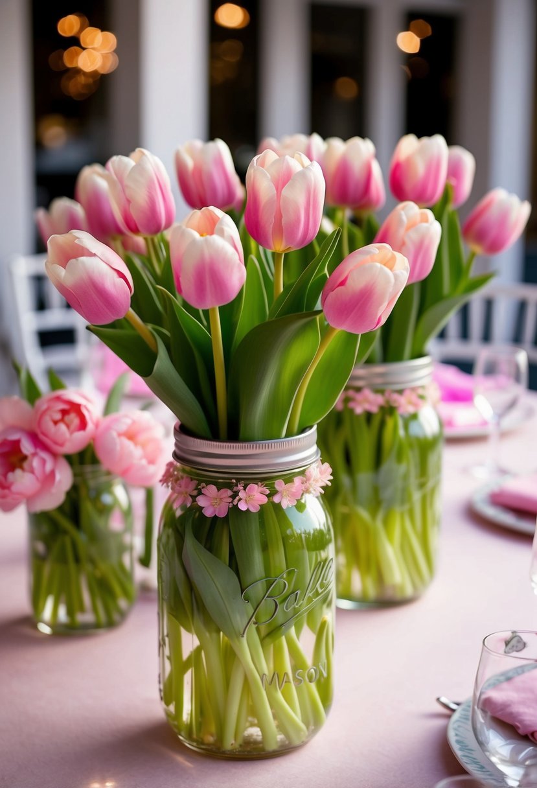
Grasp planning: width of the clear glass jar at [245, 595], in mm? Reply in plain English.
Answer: Looks like 100 millimeters.
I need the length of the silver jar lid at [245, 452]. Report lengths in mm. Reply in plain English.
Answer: I'd put the silver jar lid at [245, 452] at 85 millimeters.
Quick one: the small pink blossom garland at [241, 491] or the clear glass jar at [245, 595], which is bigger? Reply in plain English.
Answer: I'd go with the clear glass jar.
